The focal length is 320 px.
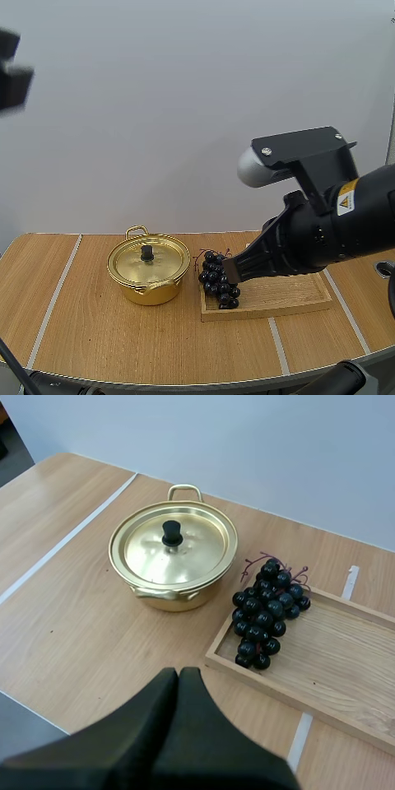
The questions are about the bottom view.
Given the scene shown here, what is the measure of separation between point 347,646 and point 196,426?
40.5 centimetres

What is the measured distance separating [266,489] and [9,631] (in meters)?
0.439

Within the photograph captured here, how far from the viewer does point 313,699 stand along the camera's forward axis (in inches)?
13.88

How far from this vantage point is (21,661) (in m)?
0.404

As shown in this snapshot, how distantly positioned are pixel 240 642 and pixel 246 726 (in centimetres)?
9.9

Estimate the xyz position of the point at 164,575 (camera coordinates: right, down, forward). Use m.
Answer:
(-0.039, -0.020, 0.379)

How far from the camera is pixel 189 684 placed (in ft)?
0.343

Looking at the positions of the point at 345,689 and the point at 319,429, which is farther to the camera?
the point at 319,429

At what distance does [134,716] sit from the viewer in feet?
0.250

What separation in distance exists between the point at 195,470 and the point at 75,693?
424mm

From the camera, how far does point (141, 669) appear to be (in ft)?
1.286

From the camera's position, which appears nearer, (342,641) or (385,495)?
(342,641)

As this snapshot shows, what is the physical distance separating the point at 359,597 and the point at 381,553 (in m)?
0.098

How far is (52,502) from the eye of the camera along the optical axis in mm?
570

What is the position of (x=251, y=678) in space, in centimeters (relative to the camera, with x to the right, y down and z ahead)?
(6.1, 9.8, 35.7)

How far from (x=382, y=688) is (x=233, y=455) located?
0.405 meters

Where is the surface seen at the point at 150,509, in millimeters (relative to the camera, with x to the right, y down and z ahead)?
(-65, -115, 448)

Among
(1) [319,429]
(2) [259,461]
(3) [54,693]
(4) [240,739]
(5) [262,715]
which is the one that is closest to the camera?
(4) [240,739]

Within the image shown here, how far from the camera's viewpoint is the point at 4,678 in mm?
393

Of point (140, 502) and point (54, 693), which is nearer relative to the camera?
point (54, 693)

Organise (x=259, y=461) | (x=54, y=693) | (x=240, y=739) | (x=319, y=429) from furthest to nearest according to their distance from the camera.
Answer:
(x=259, y=461), (x=319, y=429), (x=54, y=693), (x=240, y=739)

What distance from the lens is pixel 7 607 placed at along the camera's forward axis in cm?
45.0

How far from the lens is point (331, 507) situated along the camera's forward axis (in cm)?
49.3
